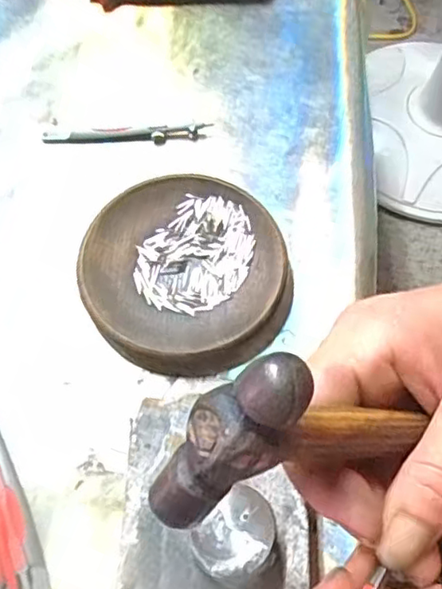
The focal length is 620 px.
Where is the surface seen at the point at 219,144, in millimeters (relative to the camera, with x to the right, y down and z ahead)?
(-1, -96, 392)

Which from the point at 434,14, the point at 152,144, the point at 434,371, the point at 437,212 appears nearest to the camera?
the point at 434,371

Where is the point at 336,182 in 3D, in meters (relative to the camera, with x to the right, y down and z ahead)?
(0.072, -0.070, 0.382)

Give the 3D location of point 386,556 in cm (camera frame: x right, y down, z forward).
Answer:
(5.0, 7.9, 18.9)

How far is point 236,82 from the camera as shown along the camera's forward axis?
41.7 cm

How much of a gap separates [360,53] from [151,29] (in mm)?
148

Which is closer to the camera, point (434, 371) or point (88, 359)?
point (434, 371)

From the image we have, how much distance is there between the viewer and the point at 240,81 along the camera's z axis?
0.42 m

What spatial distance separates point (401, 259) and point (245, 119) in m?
0.62

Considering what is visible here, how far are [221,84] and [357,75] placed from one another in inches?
3.70

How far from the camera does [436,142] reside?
985 mm

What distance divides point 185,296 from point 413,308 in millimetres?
173

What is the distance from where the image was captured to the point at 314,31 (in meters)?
0.43

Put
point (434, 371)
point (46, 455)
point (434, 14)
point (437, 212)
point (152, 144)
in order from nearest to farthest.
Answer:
point (434, 371) → point (46, 455) → point (152, 144) → point (437, 212) → point (434, 14)

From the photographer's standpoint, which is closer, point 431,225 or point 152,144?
point 152,144

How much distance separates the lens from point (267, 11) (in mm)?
443

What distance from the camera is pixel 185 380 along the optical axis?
33.2cm

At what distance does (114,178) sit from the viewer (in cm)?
38.8

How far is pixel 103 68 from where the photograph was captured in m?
0.42

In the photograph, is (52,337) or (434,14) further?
(434,14)

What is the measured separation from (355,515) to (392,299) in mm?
67

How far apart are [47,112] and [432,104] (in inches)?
30.94

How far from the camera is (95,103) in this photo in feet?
1.33
